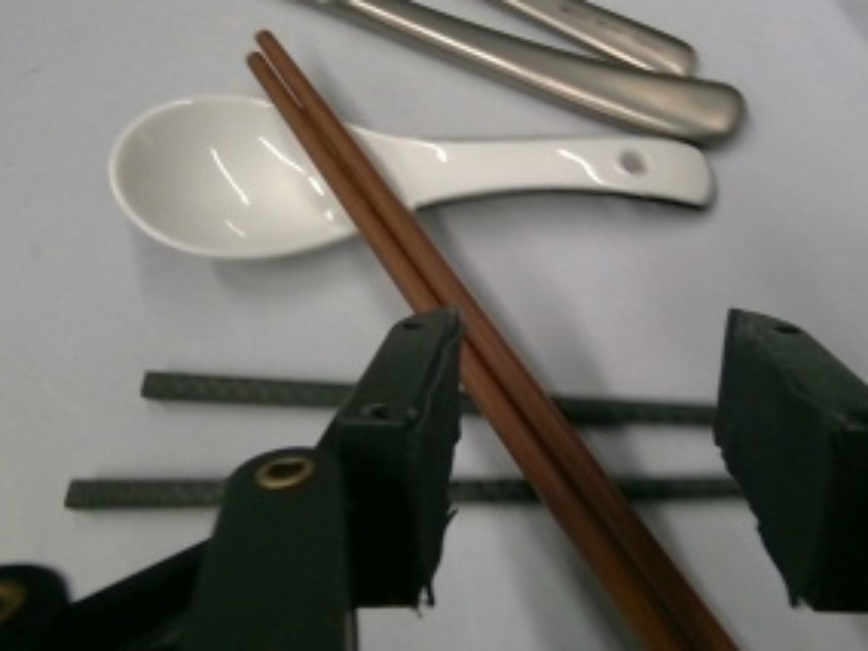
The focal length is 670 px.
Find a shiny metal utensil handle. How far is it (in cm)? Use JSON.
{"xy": [686, 108], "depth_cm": 15.9}
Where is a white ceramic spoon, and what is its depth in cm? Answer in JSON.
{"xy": [221, 191], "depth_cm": 15.3}
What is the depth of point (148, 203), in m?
0.146
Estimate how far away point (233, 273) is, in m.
0.160
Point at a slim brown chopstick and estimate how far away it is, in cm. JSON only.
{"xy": [670, 621], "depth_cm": 9.7}
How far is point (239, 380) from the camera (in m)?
0.147
